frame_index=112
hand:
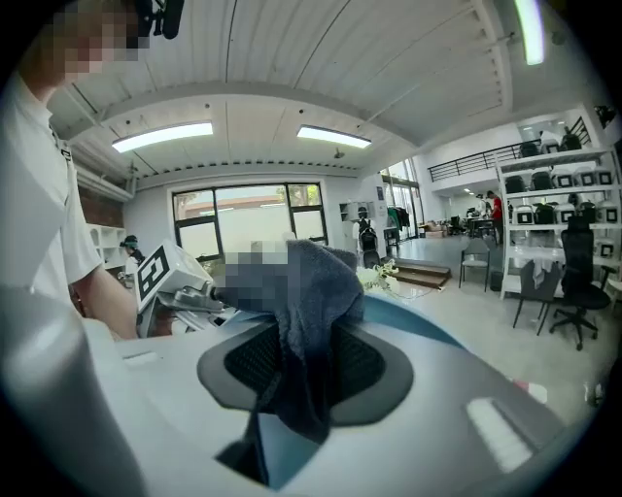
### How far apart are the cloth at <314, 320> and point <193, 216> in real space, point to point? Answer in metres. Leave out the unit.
3.65

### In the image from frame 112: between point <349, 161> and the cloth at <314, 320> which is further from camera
point <349, 161>

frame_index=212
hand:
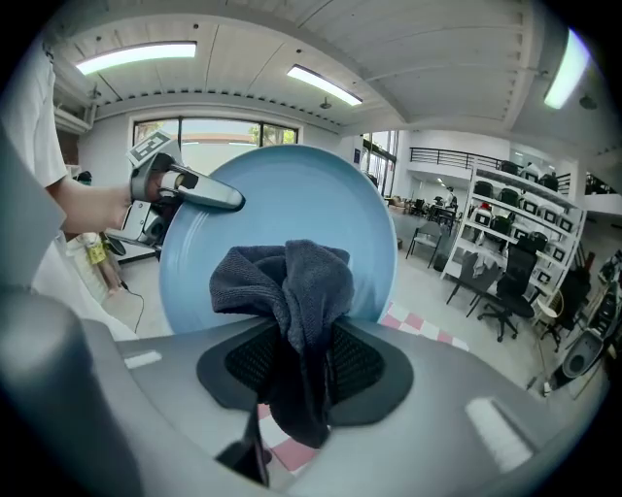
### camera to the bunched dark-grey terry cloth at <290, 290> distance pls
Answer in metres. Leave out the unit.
0.10

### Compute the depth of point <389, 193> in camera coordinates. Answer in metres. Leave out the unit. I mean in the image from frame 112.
4.39

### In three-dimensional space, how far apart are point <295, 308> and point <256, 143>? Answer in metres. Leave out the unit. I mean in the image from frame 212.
3.72

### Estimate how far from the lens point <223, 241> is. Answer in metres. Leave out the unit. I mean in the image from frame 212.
0.16

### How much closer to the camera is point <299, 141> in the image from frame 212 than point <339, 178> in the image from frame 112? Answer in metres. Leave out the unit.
0.63

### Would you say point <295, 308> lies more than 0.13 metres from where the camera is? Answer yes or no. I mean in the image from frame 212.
No.

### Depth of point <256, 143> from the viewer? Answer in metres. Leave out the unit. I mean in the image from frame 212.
2.81

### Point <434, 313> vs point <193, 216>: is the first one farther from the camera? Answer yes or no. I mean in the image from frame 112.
No.

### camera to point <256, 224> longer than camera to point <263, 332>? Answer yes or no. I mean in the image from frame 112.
Yes.

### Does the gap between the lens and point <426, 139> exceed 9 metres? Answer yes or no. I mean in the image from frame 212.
No.

